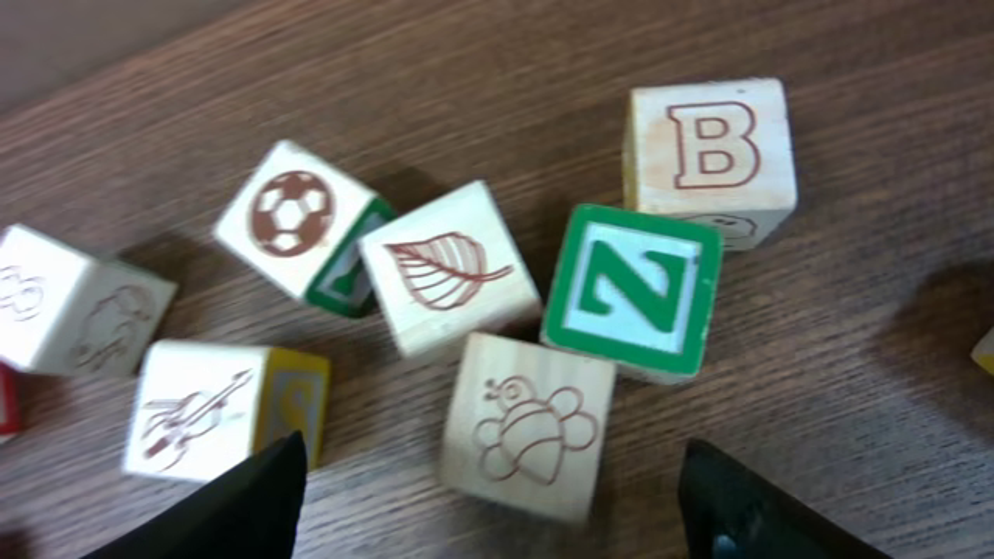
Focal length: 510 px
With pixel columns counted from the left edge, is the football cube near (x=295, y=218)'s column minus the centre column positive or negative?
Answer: negative
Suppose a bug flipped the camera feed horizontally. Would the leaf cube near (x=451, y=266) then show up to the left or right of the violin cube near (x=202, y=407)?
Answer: left
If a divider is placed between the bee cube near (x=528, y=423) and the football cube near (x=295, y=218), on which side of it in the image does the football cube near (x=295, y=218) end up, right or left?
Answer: left
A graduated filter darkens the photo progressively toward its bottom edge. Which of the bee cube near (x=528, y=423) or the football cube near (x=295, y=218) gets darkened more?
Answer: the bee cube
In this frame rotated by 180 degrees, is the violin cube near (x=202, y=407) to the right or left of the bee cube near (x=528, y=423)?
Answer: right
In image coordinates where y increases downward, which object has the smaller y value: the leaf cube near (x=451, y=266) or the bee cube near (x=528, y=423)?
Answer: the leaf cube
